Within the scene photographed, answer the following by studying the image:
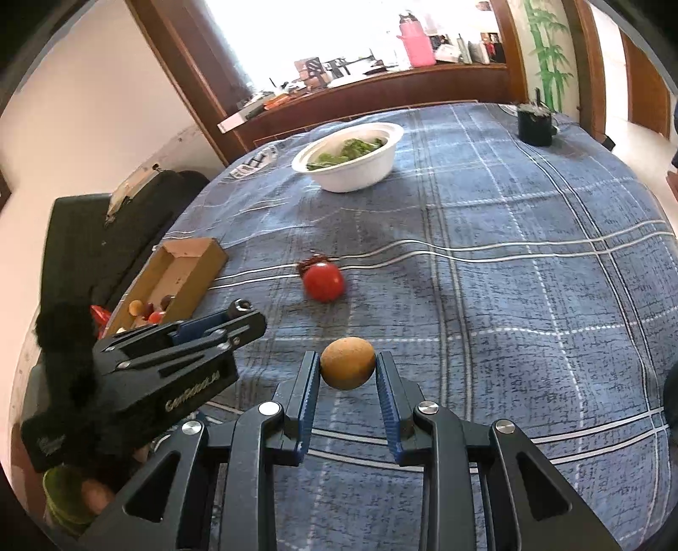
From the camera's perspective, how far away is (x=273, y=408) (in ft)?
0.262

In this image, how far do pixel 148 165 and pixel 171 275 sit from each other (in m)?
1.305

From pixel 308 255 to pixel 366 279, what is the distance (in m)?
0.077

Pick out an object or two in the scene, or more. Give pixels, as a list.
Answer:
- window [339,38]

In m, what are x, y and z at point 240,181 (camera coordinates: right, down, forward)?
(-0.237, -0.250, 0.518)

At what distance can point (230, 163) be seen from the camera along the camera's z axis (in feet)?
4.273

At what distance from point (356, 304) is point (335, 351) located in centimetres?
9.3

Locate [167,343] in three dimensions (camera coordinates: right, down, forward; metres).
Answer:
(-0.128, 0.037, 0.154)

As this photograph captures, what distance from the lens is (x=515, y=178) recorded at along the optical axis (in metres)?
0.230

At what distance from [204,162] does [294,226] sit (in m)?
1.491

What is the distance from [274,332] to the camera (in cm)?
22.1

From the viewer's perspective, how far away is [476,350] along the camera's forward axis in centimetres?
14.8

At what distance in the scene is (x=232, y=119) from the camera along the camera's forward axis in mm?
878

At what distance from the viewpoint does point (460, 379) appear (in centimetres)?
14.3

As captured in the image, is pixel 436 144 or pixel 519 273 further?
pixel 436 144

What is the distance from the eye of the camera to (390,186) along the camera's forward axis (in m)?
0.297

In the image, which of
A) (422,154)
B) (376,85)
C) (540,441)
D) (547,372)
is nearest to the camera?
(540,441)

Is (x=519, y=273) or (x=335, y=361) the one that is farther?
(x=519, y=273)
